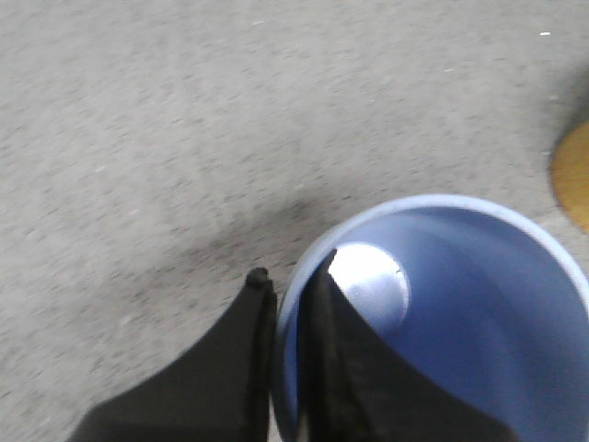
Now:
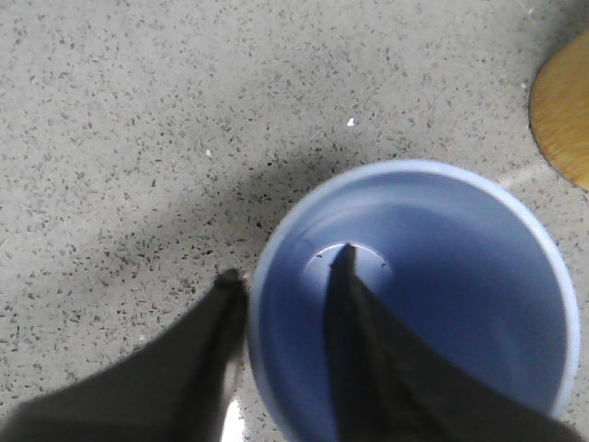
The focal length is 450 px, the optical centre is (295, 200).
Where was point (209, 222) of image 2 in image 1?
[296, 236]
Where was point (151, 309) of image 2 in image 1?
hidden
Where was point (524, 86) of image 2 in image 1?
[545, 153]
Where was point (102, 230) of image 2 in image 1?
[215, 236]
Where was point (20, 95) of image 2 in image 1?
[162, 130]
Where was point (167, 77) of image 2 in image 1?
[272, 125]
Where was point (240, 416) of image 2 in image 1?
hidden
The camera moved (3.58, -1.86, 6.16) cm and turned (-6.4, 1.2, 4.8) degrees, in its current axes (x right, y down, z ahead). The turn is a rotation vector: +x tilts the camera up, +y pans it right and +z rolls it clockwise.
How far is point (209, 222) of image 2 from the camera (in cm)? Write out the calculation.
Same point in image 1: (296, 236)
Lens distortion: small
With the camera's turn undone = (296, 236) rotated by (6.4, -1.2, -4.8) degrees = (287, 186)
Shift in x = 287 - 209 = 78 px
Pixels from centre = 287 - 295 = -8 px
Depth = (focal length * move right - pixels from centre * move ahead) / shift = (450 * 3.58 - (-8) * 6.16) / 78 = (1611 - (-49.28)) / 78 = 1660.28 / 78 = 21.3 cm
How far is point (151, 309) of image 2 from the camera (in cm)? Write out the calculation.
Same point in image 1: hidden, so can't triangulate
Estimated depth ~ 20.4 cm
